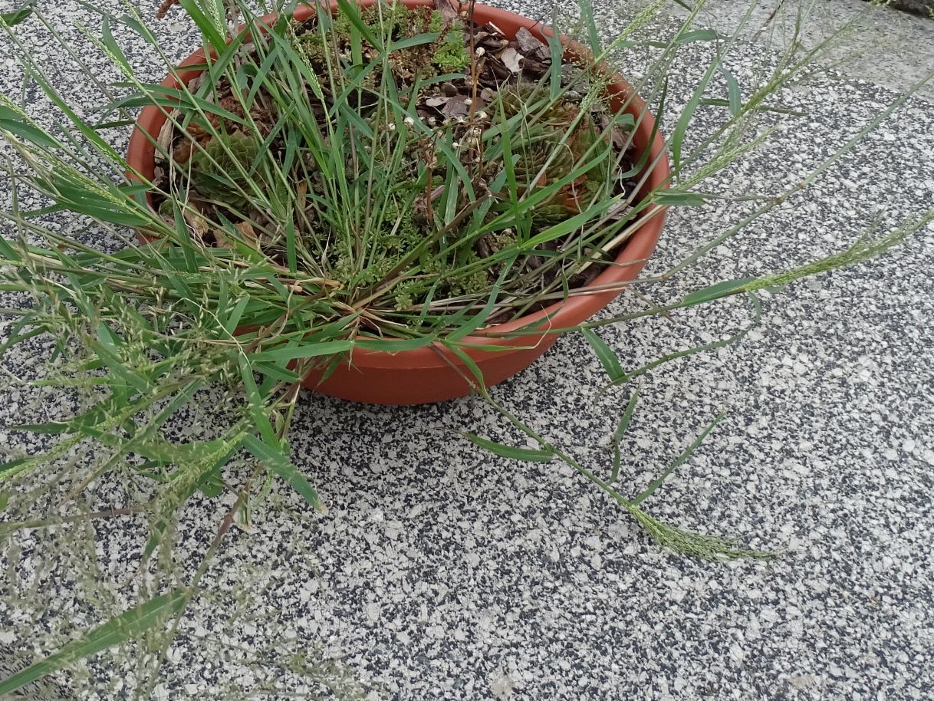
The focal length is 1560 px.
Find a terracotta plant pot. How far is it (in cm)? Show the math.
Location: (491, 340)
Edges: (126, 163), (619, 291)
Apparent size = √((619 − 126)² + (291 − 163)²) = 509 px
True size ≈ 32.9 cm
Distance = focal length × true size / apparent size = 1560 × 32.9 / 509 = 100.8 cm
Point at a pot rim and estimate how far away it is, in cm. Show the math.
Location: (501, 331)
Edges: (147, 108), (655, 238)
Apparent size = √((655 − 147)² + (238 − 108)²) = 524 px
True size ≈ 34.1 cm
Distance = focal length × true size / apparent size = 1560 × 34.1 / 524 = 101.5 cm
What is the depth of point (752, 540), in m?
1.032
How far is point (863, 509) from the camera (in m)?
1.046
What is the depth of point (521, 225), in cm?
100.4
